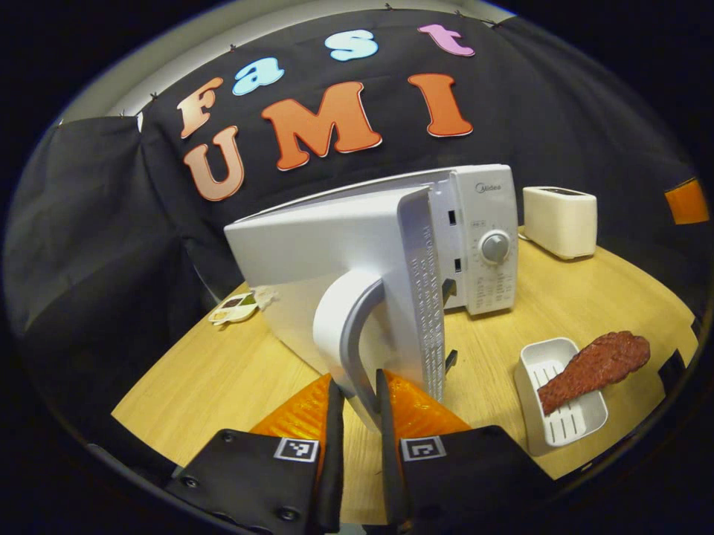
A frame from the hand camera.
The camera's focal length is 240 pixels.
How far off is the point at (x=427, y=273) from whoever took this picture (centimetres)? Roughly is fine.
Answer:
approximately 11 centimetres
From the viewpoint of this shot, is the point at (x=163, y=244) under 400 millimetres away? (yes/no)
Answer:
no
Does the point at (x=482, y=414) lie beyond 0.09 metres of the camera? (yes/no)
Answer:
yes
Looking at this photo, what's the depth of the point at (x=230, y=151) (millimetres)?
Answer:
approximately 690 millimetres
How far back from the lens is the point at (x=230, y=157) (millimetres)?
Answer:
approximately 703 millimetres
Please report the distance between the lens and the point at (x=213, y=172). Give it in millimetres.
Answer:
approximately 736 millimetres
